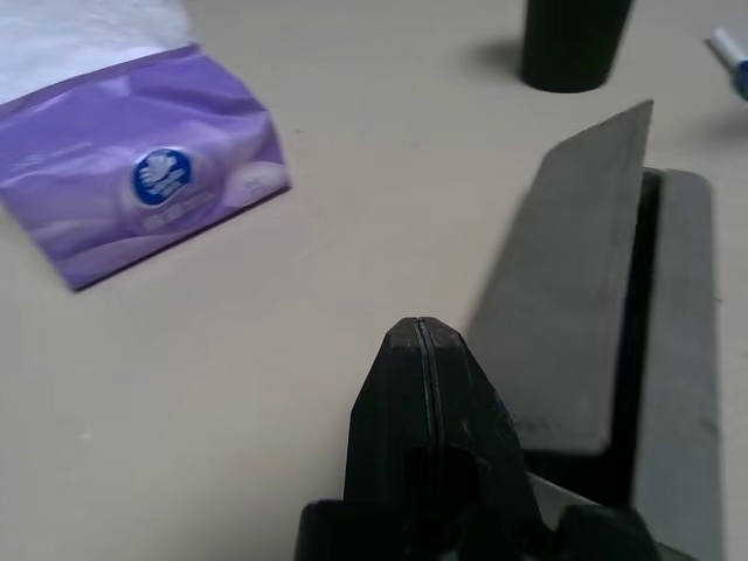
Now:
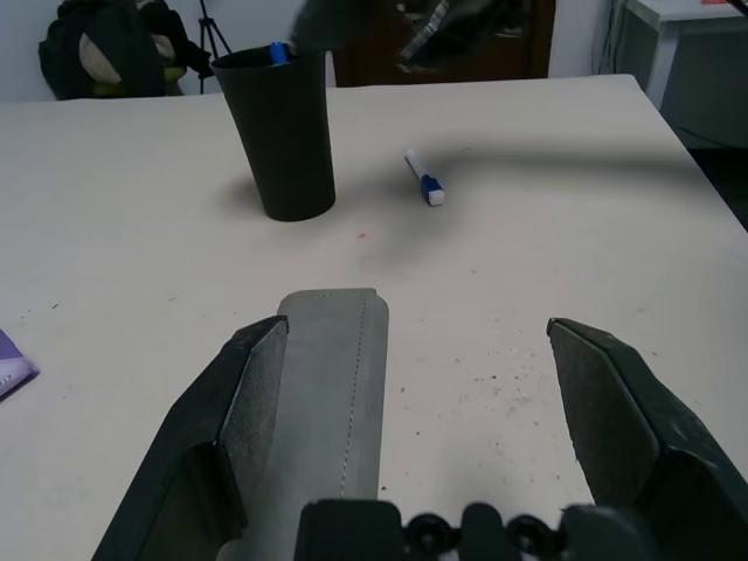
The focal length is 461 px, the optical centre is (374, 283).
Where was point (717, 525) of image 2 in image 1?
on the gripper
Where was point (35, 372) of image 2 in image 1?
[288, 186]
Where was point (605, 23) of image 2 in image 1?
out of view
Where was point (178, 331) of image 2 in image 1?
[427, 179]
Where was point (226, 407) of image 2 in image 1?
on the gripper
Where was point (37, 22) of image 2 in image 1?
out of view
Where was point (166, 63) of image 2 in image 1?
out of view
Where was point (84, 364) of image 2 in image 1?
[332, 189]
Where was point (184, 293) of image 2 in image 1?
[432, 144]
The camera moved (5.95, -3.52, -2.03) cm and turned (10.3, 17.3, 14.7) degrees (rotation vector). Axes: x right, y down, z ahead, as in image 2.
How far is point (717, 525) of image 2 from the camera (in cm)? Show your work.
Same point in image 1: it moves with the camera, so can't triangulate
Depth ≈ 6.8 cm
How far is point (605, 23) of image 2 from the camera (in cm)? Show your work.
Same point in image 1: out of view, so can't triangulate
Depth ≈ 167.8 cm
